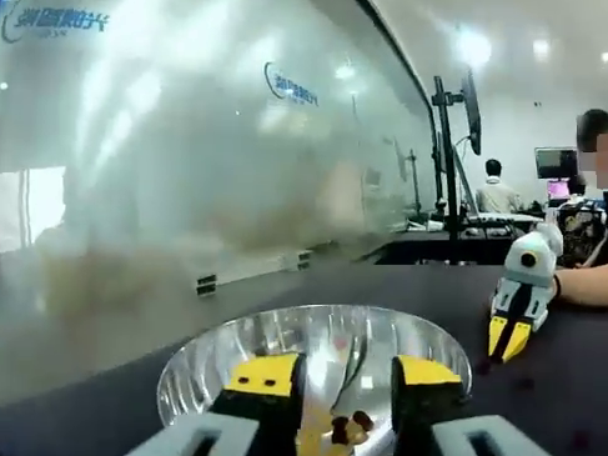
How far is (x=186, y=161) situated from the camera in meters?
0.447

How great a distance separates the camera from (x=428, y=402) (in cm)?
6.2

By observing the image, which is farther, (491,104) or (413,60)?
(491,104)

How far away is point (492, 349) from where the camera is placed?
226 mm

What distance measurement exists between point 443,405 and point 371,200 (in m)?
1.214

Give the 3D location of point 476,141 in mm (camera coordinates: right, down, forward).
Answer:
(648, -347, 820)

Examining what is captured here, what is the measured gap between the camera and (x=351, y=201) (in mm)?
1038

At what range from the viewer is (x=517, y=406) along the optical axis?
0.448 feet

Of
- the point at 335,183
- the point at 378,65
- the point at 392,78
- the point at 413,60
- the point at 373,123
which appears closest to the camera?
the point at 335,183

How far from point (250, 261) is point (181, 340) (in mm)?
247

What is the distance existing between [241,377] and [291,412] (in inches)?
0.89

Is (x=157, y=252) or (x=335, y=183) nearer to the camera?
(x=157, y=252)

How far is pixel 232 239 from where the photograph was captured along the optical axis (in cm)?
54.6

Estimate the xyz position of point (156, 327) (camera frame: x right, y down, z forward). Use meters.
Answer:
(-0.262, 0.165, 0.383)

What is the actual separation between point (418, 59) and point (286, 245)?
2569mm

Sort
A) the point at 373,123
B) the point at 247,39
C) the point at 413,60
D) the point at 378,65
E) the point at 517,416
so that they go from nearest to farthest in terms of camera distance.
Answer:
the point at 517,416
the point at 247,39
the point at 373,123
the point at 378,65
the point at 413,60

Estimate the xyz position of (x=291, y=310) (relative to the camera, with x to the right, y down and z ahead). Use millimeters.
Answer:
(-13, 79, 247)

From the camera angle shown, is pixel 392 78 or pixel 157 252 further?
pixel 392 78

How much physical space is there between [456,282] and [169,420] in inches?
23.52

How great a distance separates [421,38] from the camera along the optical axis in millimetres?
1770

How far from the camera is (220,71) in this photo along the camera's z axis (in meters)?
0.485

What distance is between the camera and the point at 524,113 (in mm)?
2533

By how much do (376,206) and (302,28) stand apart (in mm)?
895
